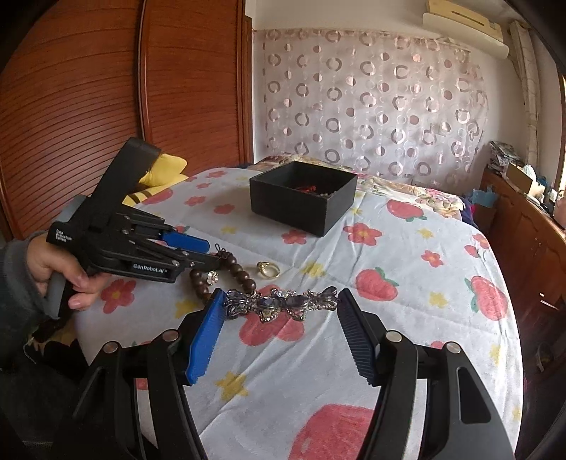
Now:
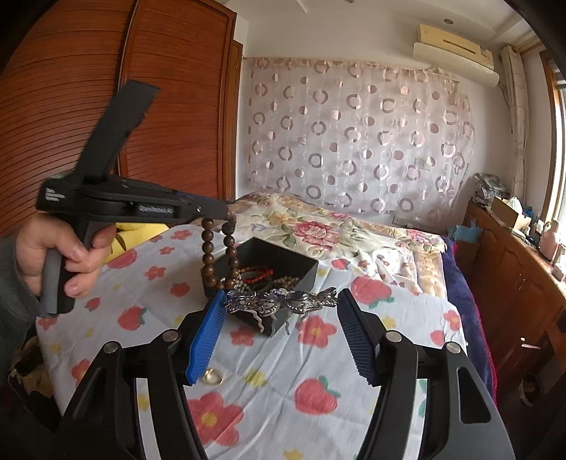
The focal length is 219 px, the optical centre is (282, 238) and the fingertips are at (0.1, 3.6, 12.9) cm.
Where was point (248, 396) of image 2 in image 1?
[309, 286]
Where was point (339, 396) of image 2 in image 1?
[397, 285]
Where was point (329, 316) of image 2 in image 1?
[373, 223]
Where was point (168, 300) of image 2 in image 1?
[213, 217]
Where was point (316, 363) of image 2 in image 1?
[370, 257]
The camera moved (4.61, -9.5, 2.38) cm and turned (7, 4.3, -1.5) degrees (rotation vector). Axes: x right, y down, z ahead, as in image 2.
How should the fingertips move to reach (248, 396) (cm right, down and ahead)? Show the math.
Match in image 1: (309, 286)
Lens distortion: too large to triangulate
Depth ~ 18.8 cm
Right of the camera ~ -3.6 cm
Down from the camera ~ 17.0 cm
Offset = (right, down, depth) - fingertips = (-3.6, 17.0, 18.8) - (0.1, 3.6, 12.9) = (-3.7, 13.4, 5.9) cm
Between the fingers? no
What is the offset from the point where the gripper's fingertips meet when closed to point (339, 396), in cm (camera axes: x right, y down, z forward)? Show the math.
Match in image 1: (397, 285)
Lens distortion: too large to triangulate
Depth ~ 19.0 cm
Right of the camera ~ 6.3 cm
Down from the camera ~ 17.5 cm
Offset = (right, down, depth) - fingertips = (6.3, 17.5, 19.0) - (0.1, 3.6, 12.9) = (6.2, 13.9, 6.1) cm
Between the fingers? no
